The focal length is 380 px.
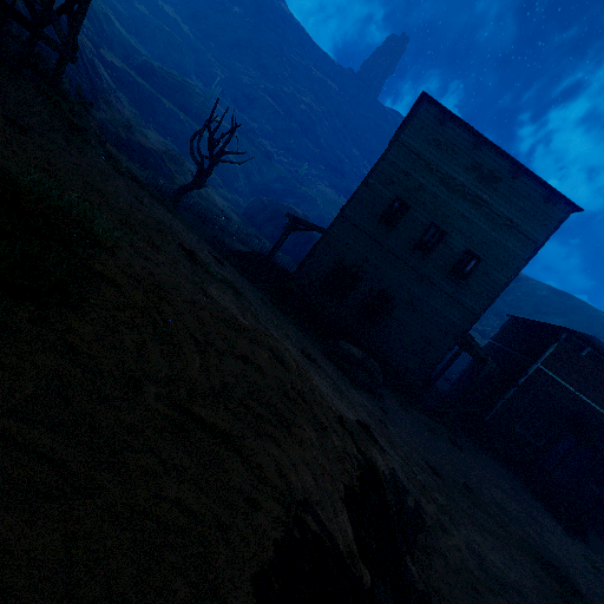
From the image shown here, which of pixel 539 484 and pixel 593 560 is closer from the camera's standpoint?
pixel 593 560

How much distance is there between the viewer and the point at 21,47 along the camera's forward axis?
14.3m

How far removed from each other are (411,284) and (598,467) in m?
12.9

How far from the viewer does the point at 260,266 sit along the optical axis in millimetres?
20888

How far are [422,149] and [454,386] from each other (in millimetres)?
16833

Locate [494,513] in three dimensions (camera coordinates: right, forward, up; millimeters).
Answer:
(5957, 12210, -6566)

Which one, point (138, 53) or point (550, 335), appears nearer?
point (550, 335)

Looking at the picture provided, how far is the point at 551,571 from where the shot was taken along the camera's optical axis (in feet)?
36.4

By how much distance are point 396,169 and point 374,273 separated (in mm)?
4717

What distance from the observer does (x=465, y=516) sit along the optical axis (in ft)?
33.8

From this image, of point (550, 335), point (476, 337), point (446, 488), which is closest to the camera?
point (446, 488)

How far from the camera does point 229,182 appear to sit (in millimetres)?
62058

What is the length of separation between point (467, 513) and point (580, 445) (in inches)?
412

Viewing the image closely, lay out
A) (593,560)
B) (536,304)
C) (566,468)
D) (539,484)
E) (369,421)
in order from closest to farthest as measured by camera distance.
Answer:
(369,421), (593,560), (539,484), (566,468), (536,304)

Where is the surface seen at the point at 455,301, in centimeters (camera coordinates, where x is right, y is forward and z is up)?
(702, 1782, 7)

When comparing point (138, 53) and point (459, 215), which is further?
point (138, 53)

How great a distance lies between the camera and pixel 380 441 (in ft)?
28.9

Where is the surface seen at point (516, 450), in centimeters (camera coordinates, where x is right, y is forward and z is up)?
(1070, 1977, -741)

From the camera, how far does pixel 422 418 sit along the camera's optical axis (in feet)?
55.7

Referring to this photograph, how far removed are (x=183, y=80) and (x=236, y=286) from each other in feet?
192

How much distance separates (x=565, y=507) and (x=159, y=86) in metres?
62.8

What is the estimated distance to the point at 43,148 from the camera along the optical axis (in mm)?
6178

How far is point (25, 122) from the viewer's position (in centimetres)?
727
